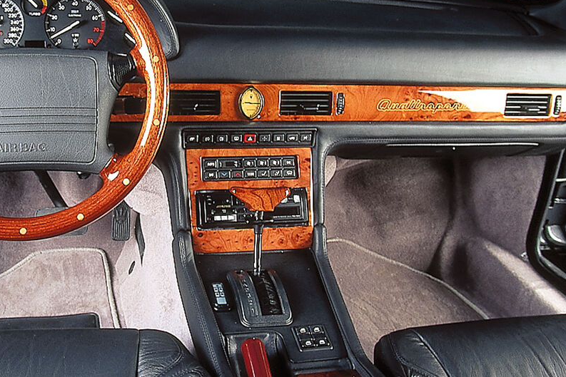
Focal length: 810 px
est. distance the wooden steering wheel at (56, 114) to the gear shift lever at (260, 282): 0.43 m
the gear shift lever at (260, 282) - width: 0.07 m
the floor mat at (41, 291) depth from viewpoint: 1.69 m
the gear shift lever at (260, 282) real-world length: 0.22 m
